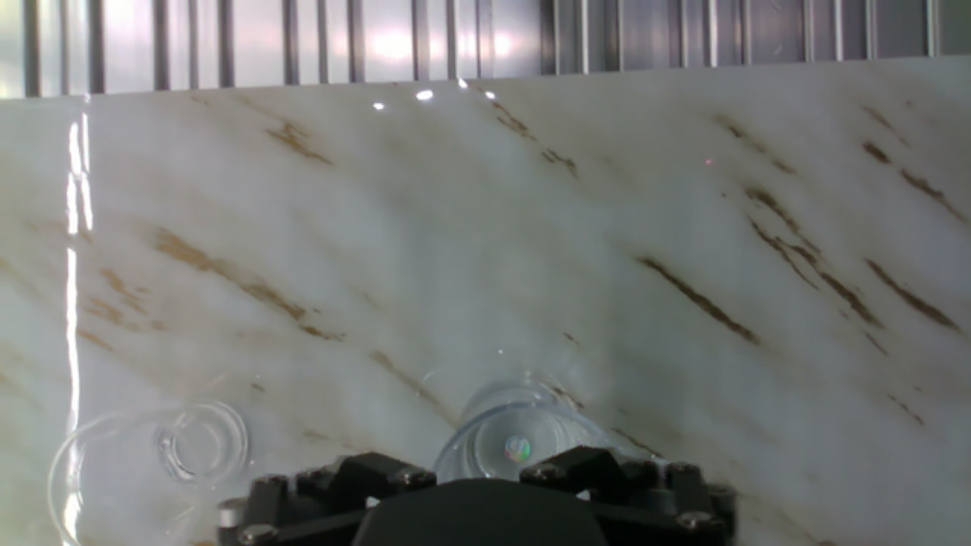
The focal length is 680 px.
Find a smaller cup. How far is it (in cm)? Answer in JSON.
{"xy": [193, 442], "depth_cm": 42.3}
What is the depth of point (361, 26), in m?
0.429
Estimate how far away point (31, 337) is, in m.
0.422
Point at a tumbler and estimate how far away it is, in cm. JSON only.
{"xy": [516, 433], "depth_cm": 41.2}
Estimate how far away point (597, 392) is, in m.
0.427
